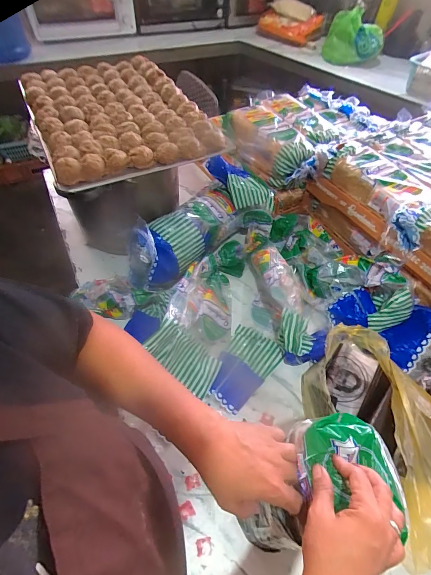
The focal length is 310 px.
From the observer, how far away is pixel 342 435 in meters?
0.36

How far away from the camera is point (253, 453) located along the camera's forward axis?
1.088 ft

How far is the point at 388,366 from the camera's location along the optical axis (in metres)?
0.58

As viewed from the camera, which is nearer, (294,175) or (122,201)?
(122,201)

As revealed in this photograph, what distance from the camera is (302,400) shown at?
0.63 metres

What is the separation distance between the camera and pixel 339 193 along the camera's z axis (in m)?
0.73

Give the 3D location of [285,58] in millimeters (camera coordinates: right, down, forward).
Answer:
(411, -1350, 1834)

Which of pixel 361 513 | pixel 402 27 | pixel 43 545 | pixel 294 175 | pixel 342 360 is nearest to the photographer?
pixel 43 545

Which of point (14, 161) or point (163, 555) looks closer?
point (163, 555)

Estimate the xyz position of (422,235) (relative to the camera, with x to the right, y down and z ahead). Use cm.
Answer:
(39.9, -10.0, 60.0)

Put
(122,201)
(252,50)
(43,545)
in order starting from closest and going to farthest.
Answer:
(43,545)
(122,201)
(252,50)

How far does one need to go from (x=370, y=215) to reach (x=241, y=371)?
1.452ft

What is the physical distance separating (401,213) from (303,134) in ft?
1.18

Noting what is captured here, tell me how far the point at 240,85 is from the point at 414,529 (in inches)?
104.13

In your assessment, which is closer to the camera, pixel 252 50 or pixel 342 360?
pixel 342 360

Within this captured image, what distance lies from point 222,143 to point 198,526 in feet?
2.14

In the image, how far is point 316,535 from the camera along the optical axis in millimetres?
279

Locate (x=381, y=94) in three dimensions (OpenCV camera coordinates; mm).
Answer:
(891, -1035, 1670)

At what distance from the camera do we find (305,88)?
4.169 ft

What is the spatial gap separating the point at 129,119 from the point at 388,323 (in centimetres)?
67.3

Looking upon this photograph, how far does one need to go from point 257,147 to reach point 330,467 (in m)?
0.76

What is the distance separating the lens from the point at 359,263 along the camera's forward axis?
681mm

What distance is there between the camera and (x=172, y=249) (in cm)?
67.4
